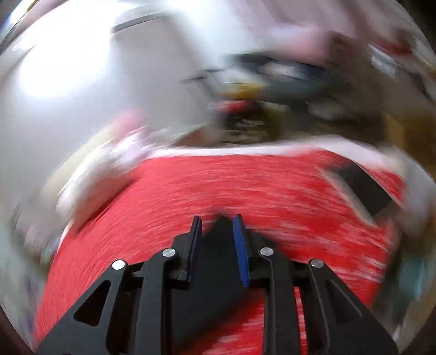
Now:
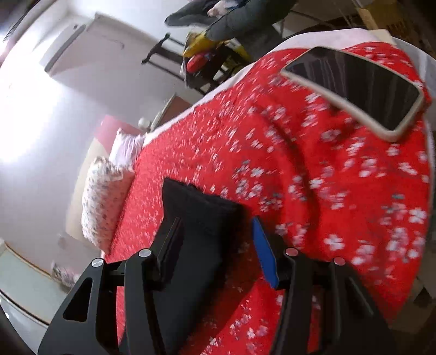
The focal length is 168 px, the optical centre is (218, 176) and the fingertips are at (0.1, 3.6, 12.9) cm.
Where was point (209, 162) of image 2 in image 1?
[241, 205]
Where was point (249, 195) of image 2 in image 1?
[276, 237]
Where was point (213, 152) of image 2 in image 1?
[248, 200]
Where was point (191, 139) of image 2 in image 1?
[219, 178]
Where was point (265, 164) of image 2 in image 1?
[294, 222]
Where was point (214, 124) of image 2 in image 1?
[253, 179]
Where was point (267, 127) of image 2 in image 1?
[305, 201]
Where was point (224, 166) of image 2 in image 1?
[259, 214]
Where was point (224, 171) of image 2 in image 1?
[258, 218]
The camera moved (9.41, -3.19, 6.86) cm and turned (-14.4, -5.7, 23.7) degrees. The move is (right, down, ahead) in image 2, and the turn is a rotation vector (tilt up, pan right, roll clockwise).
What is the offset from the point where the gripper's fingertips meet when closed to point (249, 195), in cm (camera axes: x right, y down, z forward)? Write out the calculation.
Match in image 1: (276, 237)
Lens distortion: too large to triangulate
Depth by eye ≈ 14.3 cm
Right of the camera = (x − centre x) × depth / focal length = (249 − 218) × 14.3 / 168 = 2.6 cm
Down from the camera = (y − centre y) × depth / focal length = (195 − 176) × 14.3 / 168 = 1.6 cm
Offset = (right, down, depth) − fingertips = (2.6, 1.6, 14.3) − (0.1, 3.6, 12.9) = (2.5, -2.0, 1.4) cm
Between the fingers? no
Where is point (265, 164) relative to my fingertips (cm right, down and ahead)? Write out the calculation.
Match in image 1: (294, 222)
Lens distortion: too large to triangulate
Depth by eye ≈ 14.0 cm
Right of the camera = (x − centre x) × depth / focal length = (265 − 218) × 14.0 / 168 = 3.9 cm
Down from the camera = (y − centre y) × depth / focal length = (164 − 176) × 14.0 / 168 = -1.0 cm
Offset = (right, down, depth) − fingertips = (3.9, -1.0, 14.0) − (0.1, 3.6, 12.9) = (3.8, -4.6, 1.1) cm
Between the fingers? no
